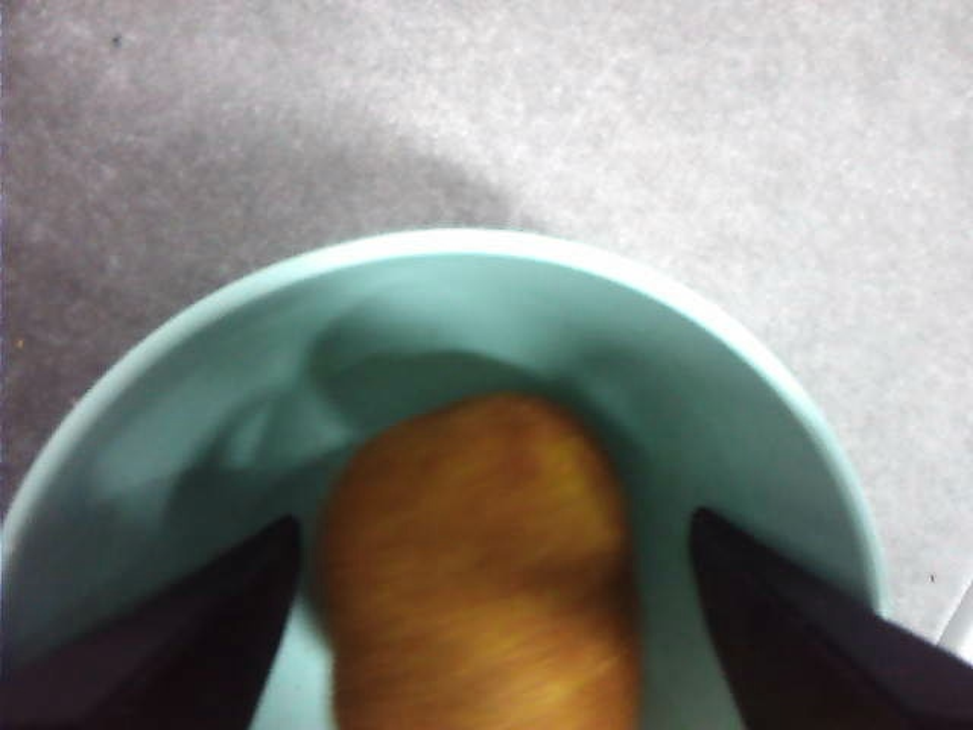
To get my fingers lined up with the yellow-brown fruit at (x=484, y=564), which way and how far do I move sideways? Reply in plain English.

It comes to 0.003 m left.

